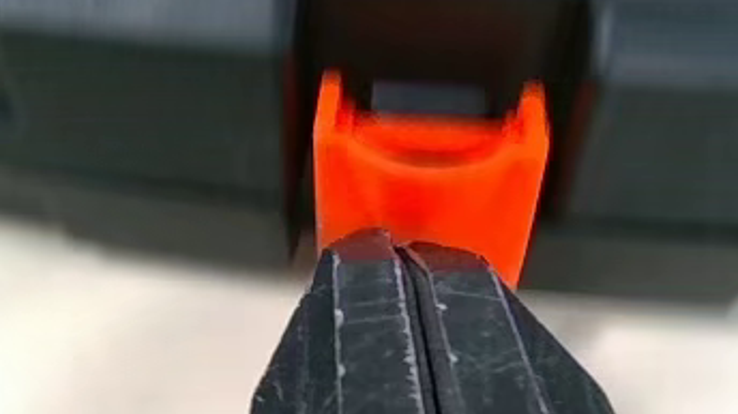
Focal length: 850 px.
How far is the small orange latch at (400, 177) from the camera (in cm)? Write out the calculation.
Real span ≈ 2.9 cm
Edges: (315, 172), (538, 186)
Span in the image = √((538 − 315)² + (186 − 172)²) = 223 px
Depth = focal length × real span / span in the image = 850 × 2.9 / 223 = 11.1 cm
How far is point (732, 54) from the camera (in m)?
0.094
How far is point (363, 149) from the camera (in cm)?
10.9
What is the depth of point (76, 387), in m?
0.137
